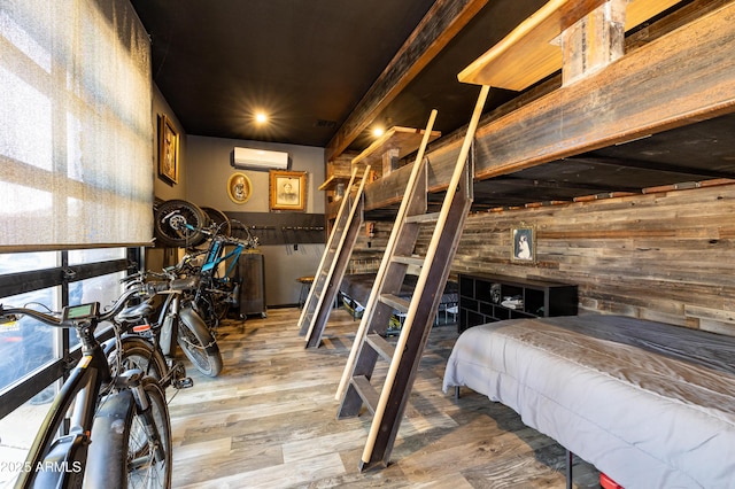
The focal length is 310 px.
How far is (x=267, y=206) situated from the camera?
524 cm

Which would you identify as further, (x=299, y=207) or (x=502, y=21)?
(x=299, y=207)

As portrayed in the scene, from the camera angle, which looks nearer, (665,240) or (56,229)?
(56,229)

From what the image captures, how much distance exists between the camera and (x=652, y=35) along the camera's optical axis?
2312 millimetres

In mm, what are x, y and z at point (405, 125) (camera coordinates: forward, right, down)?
(4078, 509, -1573)

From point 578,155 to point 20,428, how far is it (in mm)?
2898

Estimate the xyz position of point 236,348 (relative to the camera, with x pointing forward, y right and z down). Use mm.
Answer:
(3307, -1411, 1115)

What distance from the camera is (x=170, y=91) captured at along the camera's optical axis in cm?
340

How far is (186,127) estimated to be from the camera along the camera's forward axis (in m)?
4.50

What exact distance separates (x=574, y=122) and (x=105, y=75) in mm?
2464

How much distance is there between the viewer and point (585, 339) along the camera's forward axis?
5.99 ft

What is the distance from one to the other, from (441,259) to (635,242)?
76.4 inches

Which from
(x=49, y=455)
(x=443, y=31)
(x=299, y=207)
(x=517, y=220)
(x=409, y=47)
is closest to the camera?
(x=49, y=455)

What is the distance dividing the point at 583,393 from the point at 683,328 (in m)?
1.37

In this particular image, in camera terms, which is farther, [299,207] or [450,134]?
[299,207]

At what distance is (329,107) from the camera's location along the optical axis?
383 centimetres

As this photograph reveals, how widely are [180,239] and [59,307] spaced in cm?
160

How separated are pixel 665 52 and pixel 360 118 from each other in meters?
3.17

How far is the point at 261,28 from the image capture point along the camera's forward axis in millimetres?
2418

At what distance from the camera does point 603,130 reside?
1.01 m

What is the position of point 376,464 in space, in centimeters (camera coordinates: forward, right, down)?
(159, 4, 113)

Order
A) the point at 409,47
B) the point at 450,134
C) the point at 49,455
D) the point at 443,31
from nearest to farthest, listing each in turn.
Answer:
the point at 49,455, the point at 443,31, the point at 409,47, the point at 450,134

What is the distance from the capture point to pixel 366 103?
3.50m
